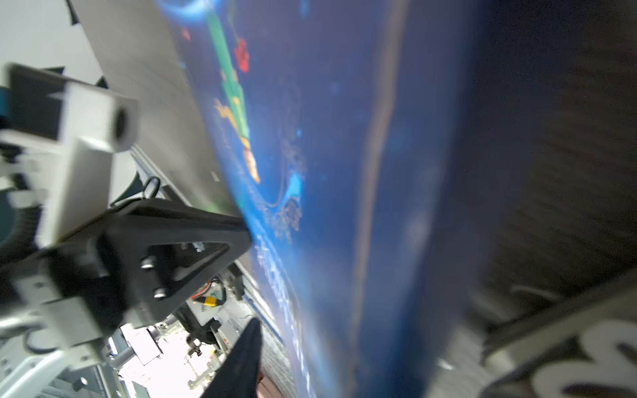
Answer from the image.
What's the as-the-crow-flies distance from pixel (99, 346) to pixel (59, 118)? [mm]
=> About 118 mm
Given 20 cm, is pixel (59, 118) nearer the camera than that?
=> Yes
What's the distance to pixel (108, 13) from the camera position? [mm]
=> About 209 mm
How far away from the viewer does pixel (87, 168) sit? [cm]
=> About 13.1 cm
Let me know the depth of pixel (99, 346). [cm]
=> About 12.4 cm
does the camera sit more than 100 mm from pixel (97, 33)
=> Yes
